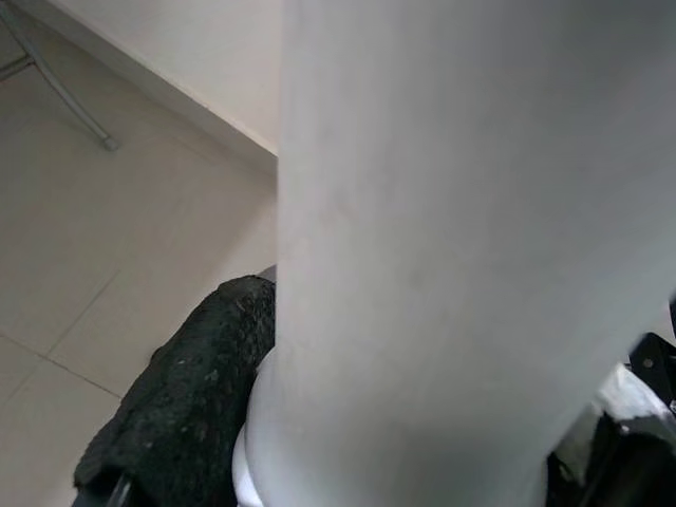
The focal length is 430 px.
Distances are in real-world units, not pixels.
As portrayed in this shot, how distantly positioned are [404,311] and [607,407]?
0.038 m

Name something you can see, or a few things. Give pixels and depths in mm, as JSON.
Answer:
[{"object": "white tube", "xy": [453, 243], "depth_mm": 55}]

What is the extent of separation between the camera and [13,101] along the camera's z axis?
2.766ft

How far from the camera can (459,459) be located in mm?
65

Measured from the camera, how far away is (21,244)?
31.19 inches

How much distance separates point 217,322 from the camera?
69 millimetres

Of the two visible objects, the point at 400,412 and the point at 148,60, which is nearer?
the point at 400,412

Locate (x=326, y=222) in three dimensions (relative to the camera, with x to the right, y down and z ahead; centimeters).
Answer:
(-0.2, -0.5, 6.2)

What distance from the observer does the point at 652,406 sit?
0.210 ft

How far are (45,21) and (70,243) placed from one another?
505 millimetres

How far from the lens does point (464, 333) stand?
57 mm

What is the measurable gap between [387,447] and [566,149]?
48 millimetres

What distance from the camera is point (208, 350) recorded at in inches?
2.52

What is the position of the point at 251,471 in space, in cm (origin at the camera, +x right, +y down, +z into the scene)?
(-1.3, 3.2, 6.3)

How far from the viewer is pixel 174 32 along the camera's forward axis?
34.12 inches

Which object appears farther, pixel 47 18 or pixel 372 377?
pixel 47 18

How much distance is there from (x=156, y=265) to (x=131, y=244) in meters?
0.065
